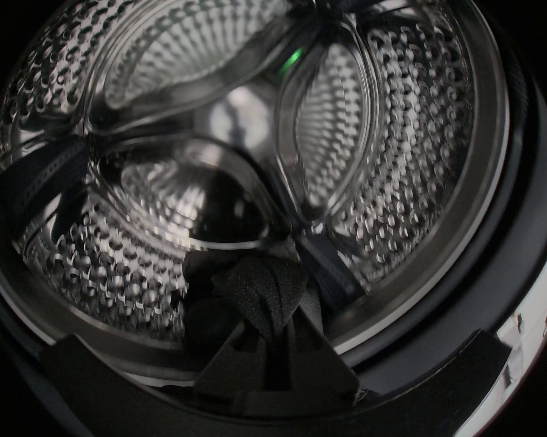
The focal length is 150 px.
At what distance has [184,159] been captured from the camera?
0.175 m

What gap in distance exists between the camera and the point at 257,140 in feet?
0.591

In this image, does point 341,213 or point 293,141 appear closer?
point 293,141

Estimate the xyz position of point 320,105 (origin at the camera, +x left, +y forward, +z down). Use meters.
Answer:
(-0.072, 0.185, -0.170)

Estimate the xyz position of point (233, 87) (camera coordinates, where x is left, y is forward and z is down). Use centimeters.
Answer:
(4.6, 13.0, -14.9)

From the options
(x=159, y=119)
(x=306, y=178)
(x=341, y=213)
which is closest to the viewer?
(x=159, y=119)

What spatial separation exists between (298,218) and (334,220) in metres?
0.080

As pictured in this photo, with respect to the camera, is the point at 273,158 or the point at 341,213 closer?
the point at 273,158

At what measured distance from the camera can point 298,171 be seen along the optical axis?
231 millimetres

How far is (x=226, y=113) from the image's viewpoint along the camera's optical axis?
0.149 meters

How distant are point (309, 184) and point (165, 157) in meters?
0.233

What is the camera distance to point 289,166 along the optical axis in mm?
217

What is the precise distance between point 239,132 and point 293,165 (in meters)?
0.093

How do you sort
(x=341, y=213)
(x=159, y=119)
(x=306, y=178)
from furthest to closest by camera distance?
(x=341, y=213)
(x=306, y=178)
(x=159, y=119)

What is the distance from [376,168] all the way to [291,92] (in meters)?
0.201

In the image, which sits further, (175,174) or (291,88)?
(175,174)

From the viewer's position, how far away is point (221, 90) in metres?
0.129

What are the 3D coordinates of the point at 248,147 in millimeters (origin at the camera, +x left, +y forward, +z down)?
(33, 184, -94)

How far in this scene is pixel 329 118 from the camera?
205 mm

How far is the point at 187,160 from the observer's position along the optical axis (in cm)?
17.7

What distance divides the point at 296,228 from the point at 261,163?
0.156m

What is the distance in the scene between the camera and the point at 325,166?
0.827 ft

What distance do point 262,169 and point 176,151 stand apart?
123 mm
